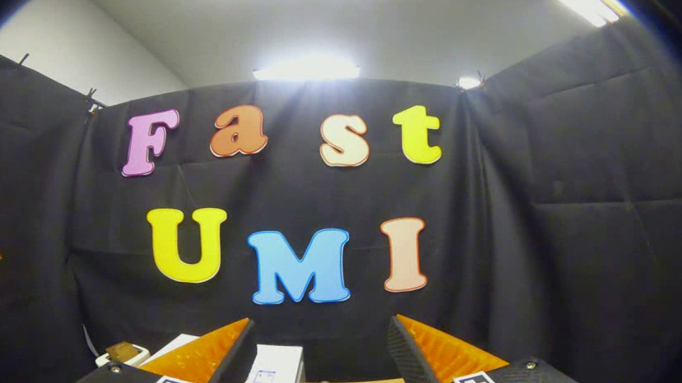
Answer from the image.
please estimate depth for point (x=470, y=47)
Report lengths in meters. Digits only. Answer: 2.038
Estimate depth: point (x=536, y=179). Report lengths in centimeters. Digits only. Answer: 69.5
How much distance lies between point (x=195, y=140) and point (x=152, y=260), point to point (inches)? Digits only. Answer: 21.7
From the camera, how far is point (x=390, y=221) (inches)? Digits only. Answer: 35.2
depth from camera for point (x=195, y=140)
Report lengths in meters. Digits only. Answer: 0.893
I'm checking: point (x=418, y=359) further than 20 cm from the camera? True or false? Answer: false
